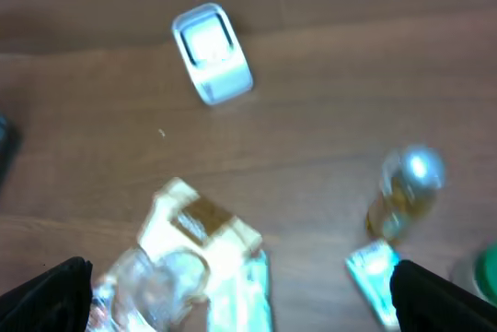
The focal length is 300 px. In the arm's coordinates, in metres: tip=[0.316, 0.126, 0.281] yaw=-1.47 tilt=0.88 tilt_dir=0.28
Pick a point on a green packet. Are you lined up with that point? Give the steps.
Green packet: pixel (373, 261)
Going straight down, the gripper lands at: (301, 295)
Error right in the image ~ 0.082 m
Error up in the image ~ 0.033 m
Image right, in the arm's axes = (cos(yaw), sin(yaw)) = (cos(-1.47), sin(-1.47)) = (0.101, -0.995)
Image up, in the arm's axes = (-sin(yaw), cos(yaw)) = (0.995, 0.101)
Move = error right * image right + error up * image up = 0.082 * (0.101, -0.995) + 0.033 * (0.995, 0.101) = (0.041, -0.078) m
Target = tip + move = (0.316, 0.126) + (0.041, -0.078) = (0.357, 0.048) m
Length of the move = sqrt(0.041**2 + (-0.078)**2) = 0.088 m
Lined up (within 0.02 m)? 0.088 >= 0.02, so no
